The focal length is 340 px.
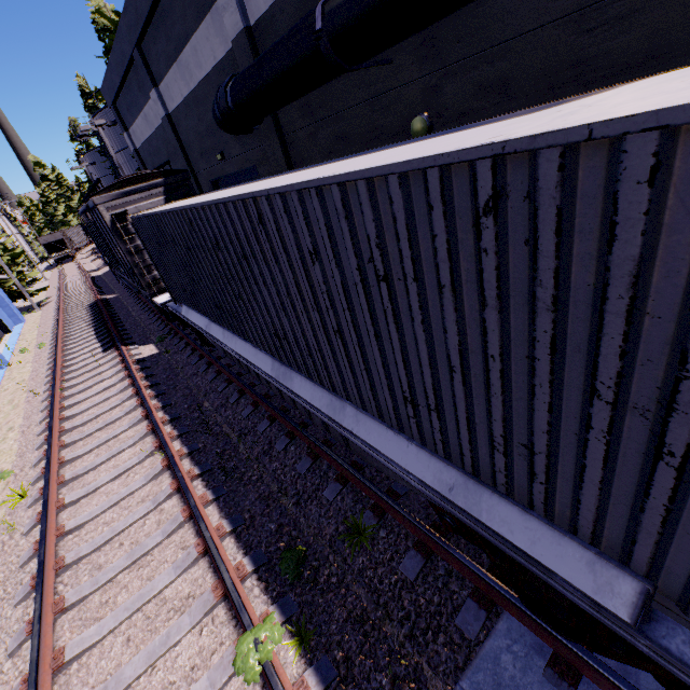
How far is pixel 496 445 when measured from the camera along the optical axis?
2436 mm

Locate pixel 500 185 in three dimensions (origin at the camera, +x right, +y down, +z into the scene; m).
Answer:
(0.70, -0.71, 1.55)

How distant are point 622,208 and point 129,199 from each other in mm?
13093

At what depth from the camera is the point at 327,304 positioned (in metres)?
3.30

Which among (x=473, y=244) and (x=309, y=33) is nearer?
(x=473, y=244)

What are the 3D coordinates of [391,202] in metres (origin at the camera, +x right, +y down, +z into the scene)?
(0.28, -0.85, 2.05)

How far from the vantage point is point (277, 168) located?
11.0 metres

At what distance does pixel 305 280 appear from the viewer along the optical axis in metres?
3.39

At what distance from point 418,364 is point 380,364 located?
0.47 metres

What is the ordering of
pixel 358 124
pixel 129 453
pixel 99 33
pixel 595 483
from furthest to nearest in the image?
pixel 99 33 → pixel 358 124 → pixel 129 453 → pixel 595 483

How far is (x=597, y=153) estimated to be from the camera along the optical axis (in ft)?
4.09

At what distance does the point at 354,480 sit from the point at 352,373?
2269 mm

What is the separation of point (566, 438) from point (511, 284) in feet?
3.18

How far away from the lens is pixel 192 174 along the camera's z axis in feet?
55.5

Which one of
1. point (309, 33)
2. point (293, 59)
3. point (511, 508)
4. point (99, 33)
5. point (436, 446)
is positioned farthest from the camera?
point (99, 33)

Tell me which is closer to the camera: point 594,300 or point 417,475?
point 594,300

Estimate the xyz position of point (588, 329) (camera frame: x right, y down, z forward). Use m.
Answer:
(1.12, -0.07, 1.58)

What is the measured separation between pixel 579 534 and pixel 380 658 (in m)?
2.53

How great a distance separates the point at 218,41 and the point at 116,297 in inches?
655

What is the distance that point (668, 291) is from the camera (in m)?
1.29

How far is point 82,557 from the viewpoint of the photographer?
5281 millimetres

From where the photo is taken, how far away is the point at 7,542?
6.12 metres
